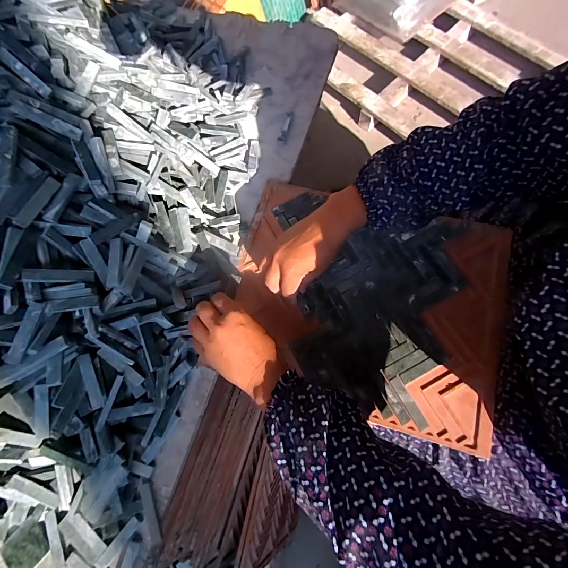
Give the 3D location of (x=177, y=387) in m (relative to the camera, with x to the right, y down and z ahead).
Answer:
(-0.136, 0.132, 0.391)

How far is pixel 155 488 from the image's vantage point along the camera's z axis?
0.36 metres

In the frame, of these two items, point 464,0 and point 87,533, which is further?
point 464,0

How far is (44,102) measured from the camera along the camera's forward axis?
33.6 centimetres

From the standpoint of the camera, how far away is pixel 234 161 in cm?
47.9

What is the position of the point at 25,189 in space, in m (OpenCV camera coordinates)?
(-0.264, -0.096, 0.313)

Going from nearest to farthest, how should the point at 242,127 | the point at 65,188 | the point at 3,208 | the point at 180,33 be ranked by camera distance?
the point at 3,208 < the point at 65,188 < the point at 242,127 < the point at 180,33

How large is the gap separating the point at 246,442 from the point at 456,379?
0.36m

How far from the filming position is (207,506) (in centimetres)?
48.6

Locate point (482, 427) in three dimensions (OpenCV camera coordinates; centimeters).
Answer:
(22.7, 16.3, 35.0)

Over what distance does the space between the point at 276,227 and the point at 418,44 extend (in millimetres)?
990

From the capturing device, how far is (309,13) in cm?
113.7

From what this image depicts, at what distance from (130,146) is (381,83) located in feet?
3.37

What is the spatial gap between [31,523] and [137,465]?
12.5 centimetres

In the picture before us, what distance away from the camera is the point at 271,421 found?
0.29 m

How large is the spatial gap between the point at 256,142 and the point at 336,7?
0.97 metres

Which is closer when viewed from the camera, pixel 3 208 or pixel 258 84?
pixel 3 208

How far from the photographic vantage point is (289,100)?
1.689 ft

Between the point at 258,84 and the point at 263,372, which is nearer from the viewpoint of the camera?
the point at 263,372

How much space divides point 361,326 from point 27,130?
435mm

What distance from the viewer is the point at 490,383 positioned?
358mm

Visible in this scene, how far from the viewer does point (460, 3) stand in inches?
39.92

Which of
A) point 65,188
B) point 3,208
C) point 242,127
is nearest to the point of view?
point 3,208
